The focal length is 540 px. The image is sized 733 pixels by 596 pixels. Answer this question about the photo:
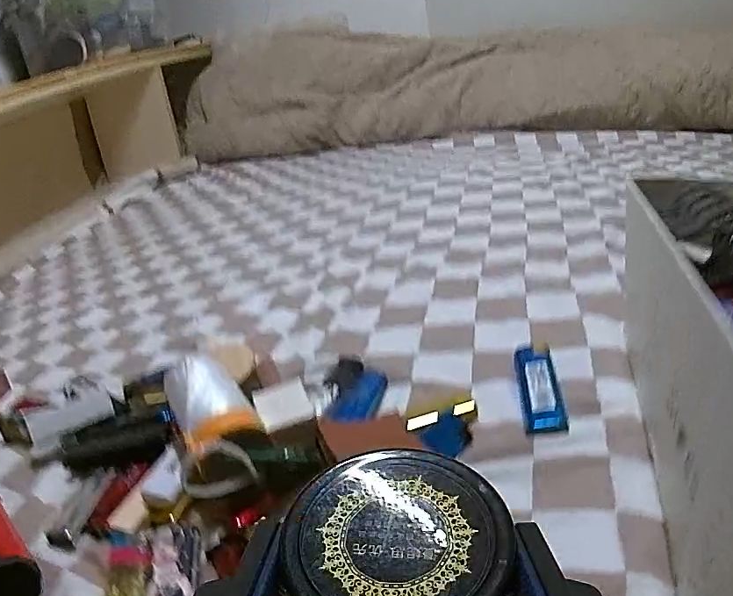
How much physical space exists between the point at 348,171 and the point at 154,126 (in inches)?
22.35

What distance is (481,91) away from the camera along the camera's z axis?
1046mm

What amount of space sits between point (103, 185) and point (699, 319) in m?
1.366

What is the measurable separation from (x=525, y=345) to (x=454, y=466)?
0.261m

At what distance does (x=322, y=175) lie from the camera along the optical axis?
3.136ft

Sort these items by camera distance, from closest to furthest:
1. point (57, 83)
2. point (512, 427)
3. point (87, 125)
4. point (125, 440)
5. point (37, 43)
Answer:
1. point (512, 427)
2. point (125, 440)
3. point (57, 83)
4. point (37, 43)
5. point (87, 125)

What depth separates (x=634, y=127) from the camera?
3.071 ft

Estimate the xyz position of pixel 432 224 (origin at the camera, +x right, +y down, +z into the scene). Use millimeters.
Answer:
(75, -86, 623)

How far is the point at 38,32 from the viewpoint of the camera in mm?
936

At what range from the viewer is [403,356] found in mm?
376

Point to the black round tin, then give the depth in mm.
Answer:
(397, 557), 95 mm

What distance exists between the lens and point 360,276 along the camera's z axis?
52.4cm

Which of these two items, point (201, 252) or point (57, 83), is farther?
point (57, 83)

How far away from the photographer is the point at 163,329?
50.4cm

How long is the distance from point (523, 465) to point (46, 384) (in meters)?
0.414

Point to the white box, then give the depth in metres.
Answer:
(729, 461), 0.129 metres

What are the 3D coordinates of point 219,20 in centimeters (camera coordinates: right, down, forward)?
(-42.4, -81.3, 138.2)

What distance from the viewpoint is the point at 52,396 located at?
413mm

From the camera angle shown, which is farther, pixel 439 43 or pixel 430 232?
pixel 439 43
